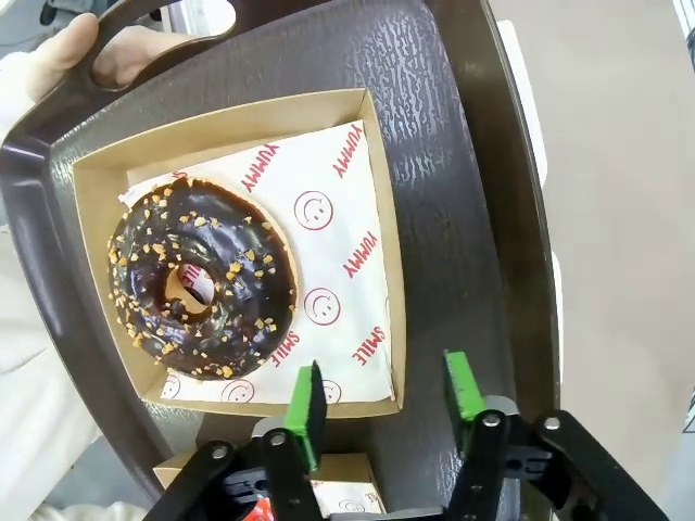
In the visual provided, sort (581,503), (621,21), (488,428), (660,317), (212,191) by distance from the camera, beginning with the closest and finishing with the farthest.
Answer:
(581,503)
(488,428)
(212,191)
(621,21)
(660,317)

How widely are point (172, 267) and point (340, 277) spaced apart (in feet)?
0.230

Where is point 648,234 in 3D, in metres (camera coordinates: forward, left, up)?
(0.348, -0.340, 0.034)

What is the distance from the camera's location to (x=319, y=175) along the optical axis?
6.06 inches

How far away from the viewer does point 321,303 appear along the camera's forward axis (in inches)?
6.52

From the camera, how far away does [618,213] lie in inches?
13.73

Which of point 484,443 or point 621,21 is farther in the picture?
point 621,21

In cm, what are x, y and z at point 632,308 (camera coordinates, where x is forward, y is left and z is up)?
(37.4, -33.7, -5.1)

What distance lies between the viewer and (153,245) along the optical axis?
0.145m

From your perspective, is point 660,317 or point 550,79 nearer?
point 550,79

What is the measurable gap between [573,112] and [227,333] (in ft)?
1.232

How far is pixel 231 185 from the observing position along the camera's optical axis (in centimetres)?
15.8

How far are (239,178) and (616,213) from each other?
385 mm

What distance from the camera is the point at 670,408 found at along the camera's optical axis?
401mm

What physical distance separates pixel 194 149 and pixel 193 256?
0.051 m

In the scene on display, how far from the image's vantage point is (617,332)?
385mm

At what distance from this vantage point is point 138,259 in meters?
0.147

